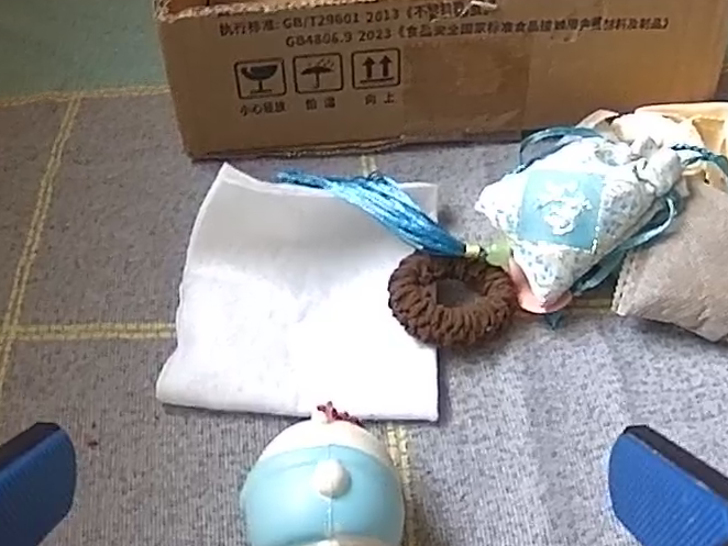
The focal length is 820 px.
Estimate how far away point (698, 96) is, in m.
0.361
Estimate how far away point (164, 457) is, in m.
0.268
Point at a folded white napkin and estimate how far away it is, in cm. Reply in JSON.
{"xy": [294, 314], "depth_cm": 30.2}
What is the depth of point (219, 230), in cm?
31.1
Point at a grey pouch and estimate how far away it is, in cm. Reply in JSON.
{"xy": [723, 287], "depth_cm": 28.0}
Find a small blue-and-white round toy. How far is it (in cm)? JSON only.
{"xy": [323, 517], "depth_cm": 20.7}
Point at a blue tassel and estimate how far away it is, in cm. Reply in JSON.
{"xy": [382, 204], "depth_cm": 29.8}
